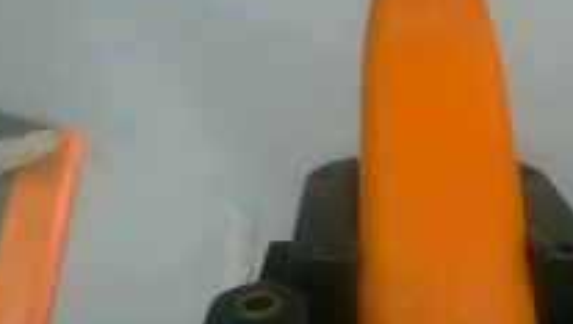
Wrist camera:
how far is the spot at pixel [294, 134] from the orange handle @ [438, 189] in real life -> Approximately 4.1 inches
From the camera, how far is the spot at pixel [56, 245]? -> Approximately 7.2 inches
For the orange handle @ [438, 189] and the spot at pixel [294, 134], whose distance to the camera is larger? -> The spot at pixel [294, 134]
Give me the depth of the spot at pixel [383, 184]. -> Approximately 3.4 inches
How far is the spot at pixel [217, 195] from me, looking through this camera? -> Approximately 7.1 inches
